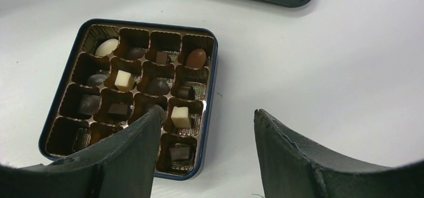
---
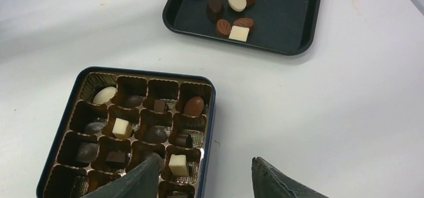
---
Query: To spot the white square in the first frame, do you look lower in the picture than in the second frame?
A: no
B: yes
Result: A
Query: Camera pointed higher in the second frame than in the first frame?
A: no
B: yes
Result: B
